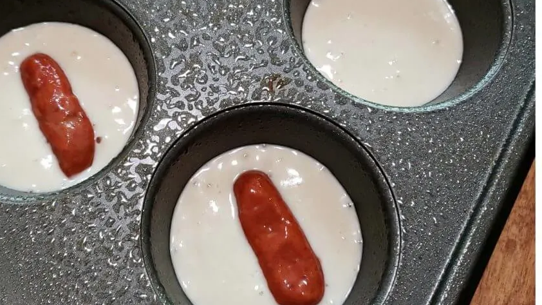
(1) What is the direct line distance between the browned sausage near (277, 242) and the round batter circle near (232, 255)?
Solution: 1.6 cm
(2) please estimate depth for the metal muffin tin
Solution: 30.3 cm
